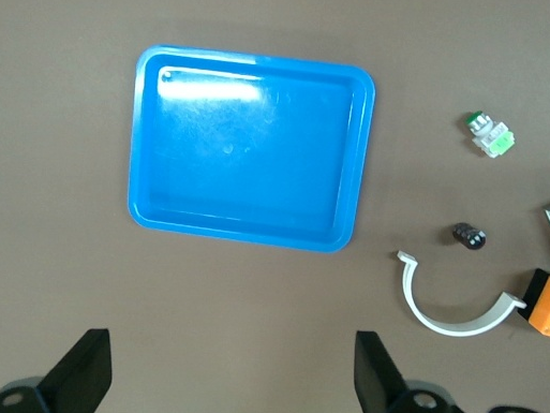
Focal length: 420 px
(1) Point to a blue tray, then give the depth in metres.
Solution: <135, 150>, 0.597m
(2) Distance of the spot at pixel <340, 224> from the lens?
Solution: Roughly 0.616m.
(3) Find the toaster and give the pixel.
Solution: Not in view.
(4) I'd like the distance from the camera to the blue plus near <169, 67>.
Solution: No blue plus in this image.
